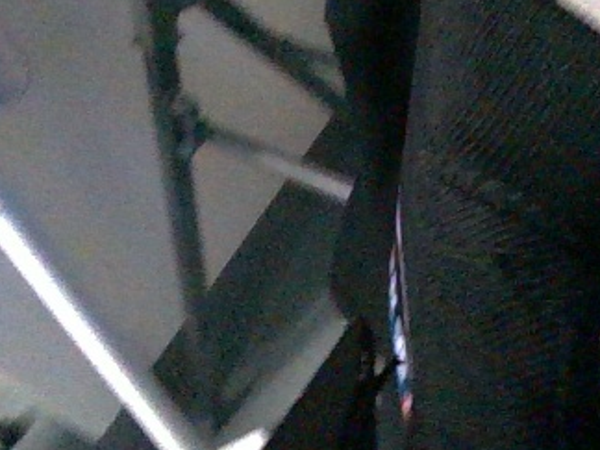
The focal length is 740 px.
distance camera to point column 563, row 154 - 6.5cm
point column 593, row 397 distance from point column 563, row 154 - 2.6cm
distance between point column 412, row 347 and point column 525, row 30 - 3.3cm
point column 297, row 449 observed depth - 7.2cm
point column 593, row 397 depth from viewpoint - 7.4cm
